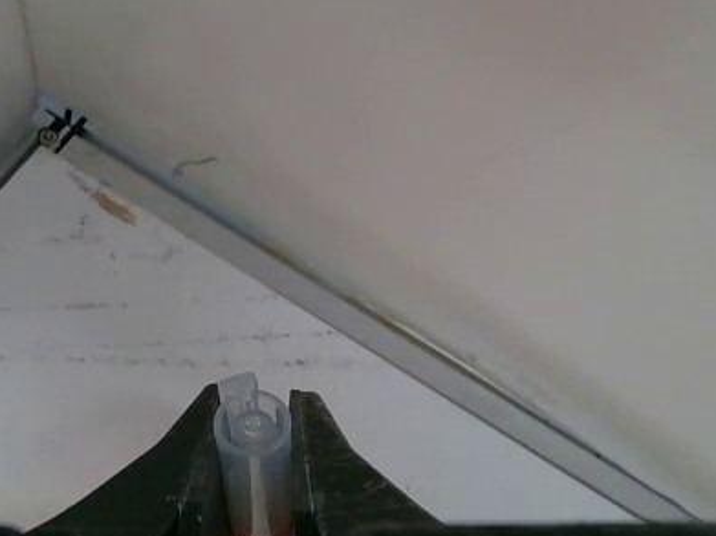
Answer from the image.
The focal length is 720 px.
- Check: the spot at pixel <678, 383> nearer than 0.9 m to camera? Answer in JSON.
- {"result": true}
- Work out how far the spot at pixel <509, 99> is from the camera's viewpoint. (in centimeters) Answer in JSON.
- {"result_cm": 29.4}
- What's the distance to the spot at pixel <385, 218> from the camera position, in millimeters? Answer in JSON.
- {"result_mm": 396}
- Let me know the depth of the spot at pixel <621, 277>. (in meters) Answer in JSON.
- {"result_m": 0.345}
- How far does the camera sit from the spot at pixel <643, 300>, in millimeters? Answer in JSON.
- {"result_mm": 351}
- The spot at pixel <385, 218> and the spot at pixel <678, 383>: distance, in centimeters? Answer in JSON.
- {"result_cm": 17.8}
